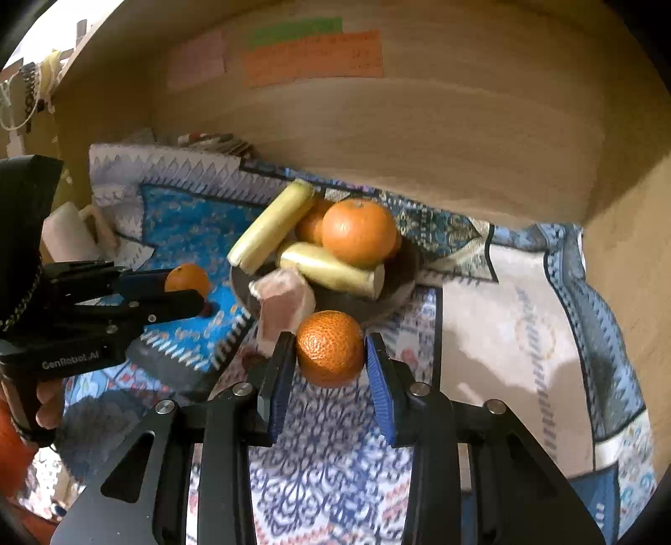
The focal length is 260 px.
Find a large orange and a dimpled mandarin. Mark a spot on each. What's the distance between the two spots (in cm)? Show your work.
Large orange: pixel (359, 233), depth ≈ 19.3 cm
Dimpled mandarin: pixel (330, 348), depth ≈ 10.8 cm
Difference in the image plane ≈ 6.8 cm
Depth difference = 19.3 - 10.8 = 8.5 cm
Total distance = √(difference in the image plane² + depth difference²) = √(6.8² + 8.5²) = 10.9 cm
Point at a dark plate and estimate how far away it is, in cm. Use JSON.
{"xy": [399, 285], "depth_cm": 23.9}
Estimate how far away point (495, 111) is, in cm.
21.1
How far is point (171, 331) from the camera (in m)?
0.225
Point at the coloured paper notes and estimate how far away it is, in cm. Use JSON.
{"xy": [313, 55], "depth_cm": 23.9}
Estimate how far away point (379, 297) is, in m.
0.236
